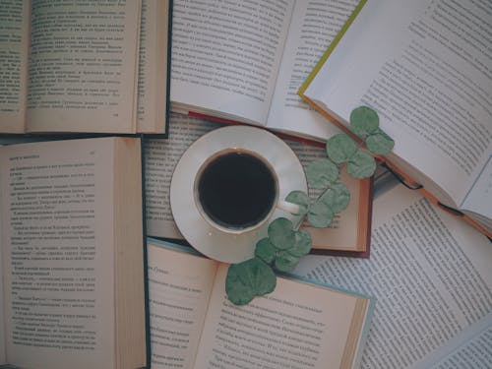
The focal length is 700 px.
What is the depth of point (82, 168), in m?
0.71
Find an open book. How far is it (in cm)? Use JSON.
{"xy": [195, 128], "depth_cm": 74.9}
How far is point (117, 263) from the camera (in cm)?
70.7
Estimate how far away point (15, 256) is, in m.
0.72
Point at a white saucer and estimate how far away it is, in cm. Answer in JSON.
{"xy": [190, 170], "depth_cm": 71.8}
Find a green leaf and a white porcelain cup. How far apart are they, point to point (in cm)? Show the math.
Green leaf: at (249, 280), depth ≈ 69.3 cm
White porcelain cup: at (237, 191), depth ≈ 71.8 cm
Offset across the image ≈ 8.9 cm
Depth offset = 71.8 − 69.3 = 2.5 cm
Total distance = √(offset across the image² + depth offset²) = √(8.9² + 2.5²) = 9.2 cm
